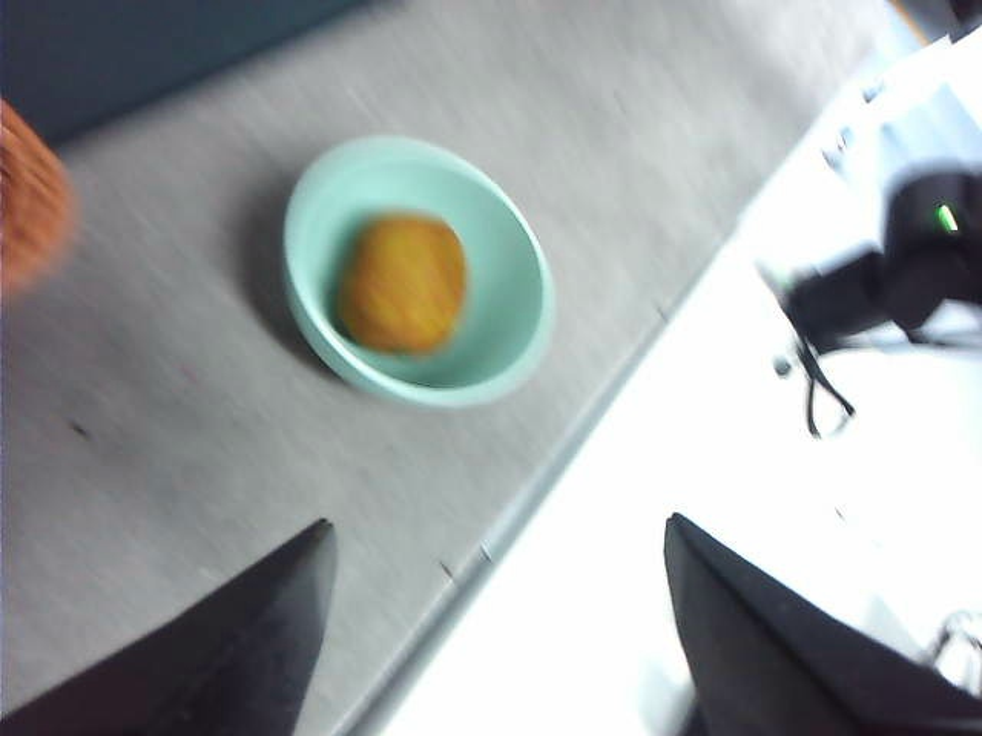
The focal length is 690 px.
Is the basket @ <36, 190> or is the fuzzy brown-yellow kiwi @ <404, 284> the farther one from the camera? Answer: The fuzzy brown-yellow kiwi
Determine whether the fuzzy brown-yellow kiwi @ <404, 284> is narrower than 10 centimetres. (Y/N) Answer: Y
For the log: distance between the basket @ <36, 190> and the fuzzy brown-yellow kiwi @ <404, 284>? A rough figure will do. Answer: 13 centimetres
